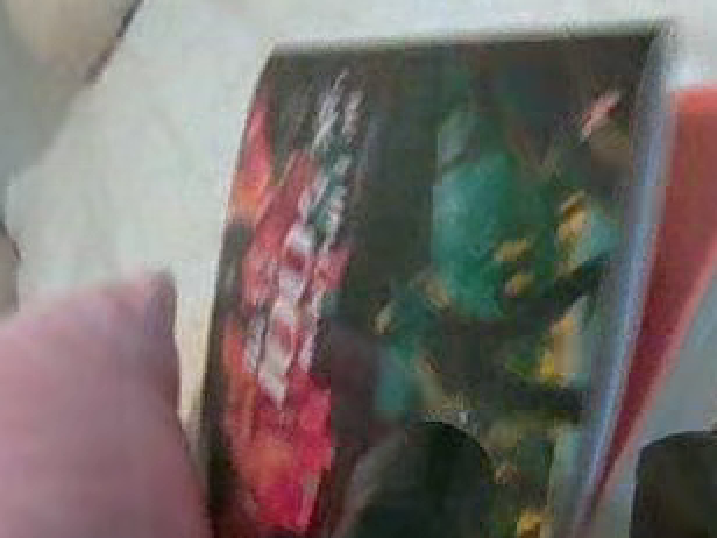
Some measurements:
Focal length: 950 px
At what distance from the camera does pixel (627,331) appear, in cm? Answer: 12.4 centimeters
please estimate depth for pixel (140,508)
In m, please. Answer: 0.231 meters
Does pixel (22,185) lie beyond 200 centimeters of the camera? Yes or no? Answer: No
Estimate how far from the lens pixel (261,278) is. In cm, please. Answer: 24.6 centimeters
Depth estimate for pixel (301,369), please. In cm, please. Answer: 21.7 centimeters
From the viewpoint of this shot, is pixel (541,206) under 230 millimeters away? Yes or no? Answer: Yes
